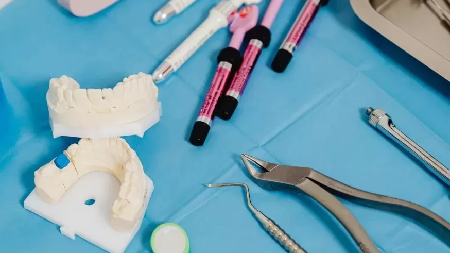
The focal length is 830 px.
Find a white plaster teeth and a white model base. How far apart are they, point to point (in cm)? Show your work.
White plaster teeth: pixel (102, 162), depth ≈ 49.4 cm
White model base: pixel (89, 212), depth ≈ 48.5 cm
Offset across the image ≈ 2.9 cm
Depth offset = 49.4 - 48.5 = 0.9 cm
Straight-line distance = √(offset across the image² + depth offset²) = √(2.9² + 0.9²) = 3.0 cm
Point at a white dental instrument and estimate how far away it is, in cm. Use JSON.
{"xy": [212, 23], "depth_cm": 54.9}
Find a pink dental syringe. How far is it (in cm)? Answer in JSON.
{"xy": [258, 41], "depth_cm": 54.2}
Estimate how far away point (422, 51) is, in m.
0.530
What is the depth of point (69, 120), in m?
0.479
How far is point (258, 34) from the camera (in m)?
0.543
